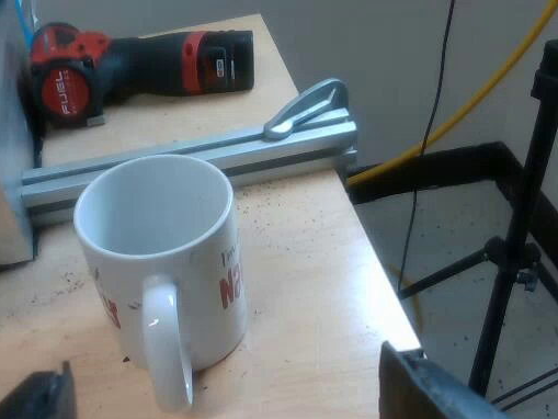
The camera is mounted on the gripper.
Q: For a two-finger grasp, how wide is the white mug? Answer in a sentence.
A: Edge to edge, the white mug spans 76 mm.
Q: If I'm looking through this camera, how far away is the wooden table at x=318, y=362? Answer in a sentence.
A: Relative to the camera, the wooden table sits at a depth of 372 mm.
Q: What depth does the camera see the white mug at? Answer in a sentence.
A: The white mug sits 311 mm from the camera.
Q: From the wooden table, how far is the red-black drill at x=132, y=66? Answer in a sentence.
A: The estimated distance from the red-black drill to the wooden table is 322 mm.
